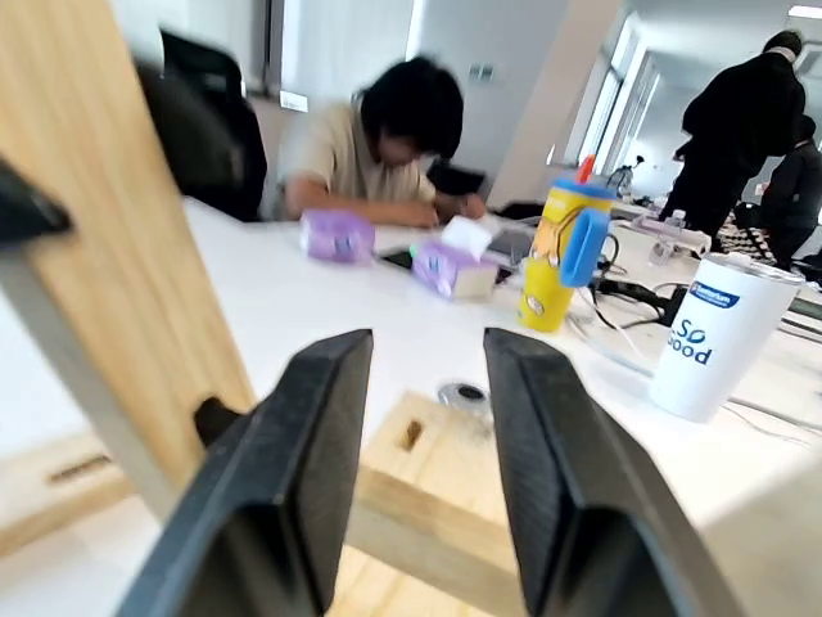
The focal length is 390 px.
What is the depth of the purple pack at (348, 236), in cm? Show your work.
Actual size ≈ 12.4 cm
Edges: (302, 235), (374, 238)
Size in the image = √((374 - 302)² + (238 - 235)²) = 72 px
Distance from the camera = focal length · actual size / size in the image = 390 · 12.4 / 72 = 67.2 cm
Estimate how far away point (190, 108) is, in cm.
10.9
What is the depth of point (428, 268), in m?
0.658
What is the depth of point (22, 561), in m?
0.180
